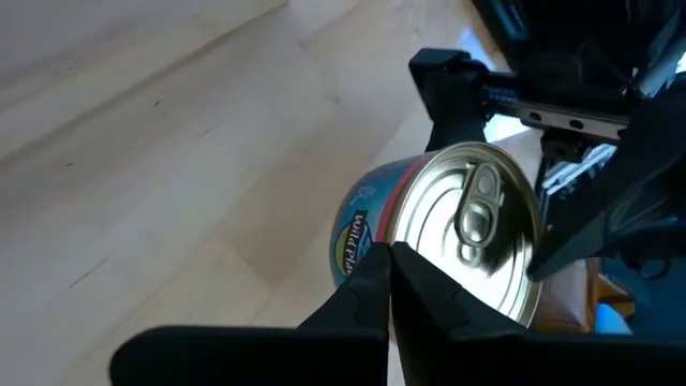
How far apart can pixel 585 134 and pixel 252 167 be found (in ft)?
0.58

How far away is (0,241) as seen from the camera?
0.12 meters

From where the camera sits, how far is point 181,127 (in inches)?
6.62

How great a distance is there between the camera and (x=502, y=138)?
1.290 feet

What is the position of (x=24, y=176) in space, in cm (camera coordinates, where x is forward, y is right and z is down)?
(12.7, -11.9, -0.8)

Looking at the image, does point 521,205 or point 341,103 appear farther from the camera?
point 341,103

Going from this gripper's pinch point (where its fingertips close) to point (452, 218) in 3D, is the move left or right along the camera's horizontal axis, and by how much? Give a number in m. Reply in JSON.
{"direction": "right", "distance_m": 0.030}

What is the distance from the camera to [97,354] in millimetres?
129

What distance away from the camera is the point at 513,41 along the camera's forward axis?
44.3cm

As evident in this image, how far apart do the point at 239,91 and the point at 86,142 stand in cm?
7.9

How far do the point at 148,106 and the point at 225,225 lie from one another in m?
0.07

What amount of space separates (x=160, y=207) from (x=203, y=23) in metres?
0.11

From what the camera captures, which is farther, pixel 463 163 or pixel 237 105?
pixel 237 105

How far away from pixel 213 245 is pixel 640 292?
1130 millimetres

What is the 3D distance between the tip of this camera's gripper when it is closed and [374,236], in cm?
1.1

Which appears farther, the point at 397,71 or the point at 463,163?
the point at 397,71

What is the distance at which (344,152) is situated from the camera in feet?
0.77

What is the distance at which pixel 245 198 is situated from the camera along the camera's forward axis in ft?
0.59

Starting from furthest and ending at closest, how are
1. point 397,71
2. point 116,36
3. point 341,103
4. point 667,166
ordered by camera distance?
point 397,71 > point 341,103 > point 116,36 > point 667,166

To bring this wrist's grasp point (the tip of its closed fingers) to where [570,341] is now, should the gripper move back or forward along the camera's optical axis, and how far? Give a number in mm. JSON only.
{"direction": "back", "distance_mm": 75}

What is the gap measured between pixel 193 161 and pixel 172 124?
0.02 metres

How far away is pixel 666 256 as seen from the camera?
20.80 inches

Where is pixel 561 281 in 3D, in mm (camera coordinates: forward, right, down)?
(776, 485, 191)

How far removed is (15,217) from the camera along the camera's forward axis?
0.12 meters

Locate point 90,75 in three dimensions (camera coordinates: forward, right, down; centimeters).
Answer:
(14.8, -11.0, -5.2)

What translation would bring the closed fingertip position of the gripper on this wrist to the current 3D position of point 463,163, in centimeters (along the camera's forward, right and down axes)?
(2.2, 3.5, -3.2)

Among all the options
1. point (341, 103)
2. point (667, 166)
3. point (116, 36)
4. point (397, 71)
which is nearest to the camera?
point (667, 166)
